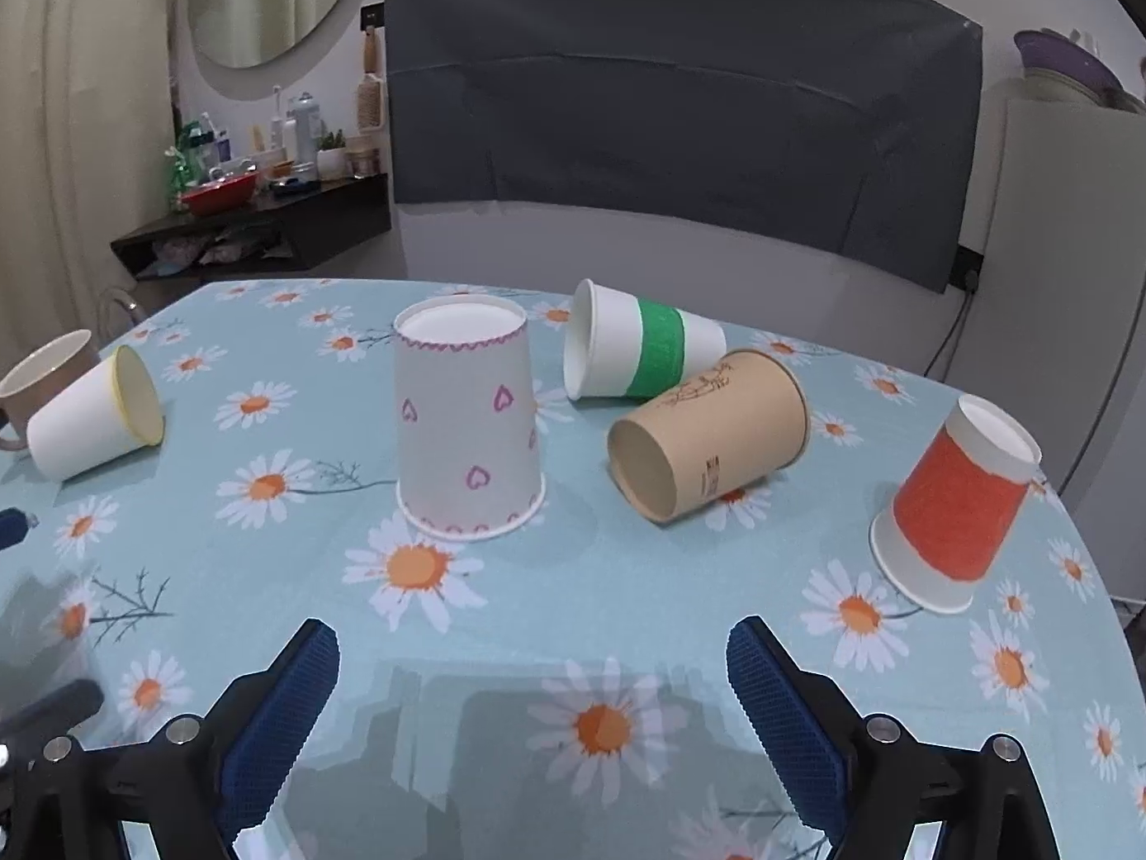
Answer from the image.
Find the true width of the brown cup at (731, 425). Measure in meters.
About 0.054 meters.

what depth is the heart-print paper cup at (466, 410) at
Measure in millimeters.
About 193 millimeters.

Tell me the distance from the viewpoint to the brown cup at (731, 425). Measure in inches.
About 8.4 inches.

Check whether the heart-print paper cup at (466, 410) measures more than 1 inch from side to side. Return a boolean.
True

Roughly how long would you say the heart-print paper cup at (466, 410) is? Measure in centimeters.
About 10.8 centimeters.

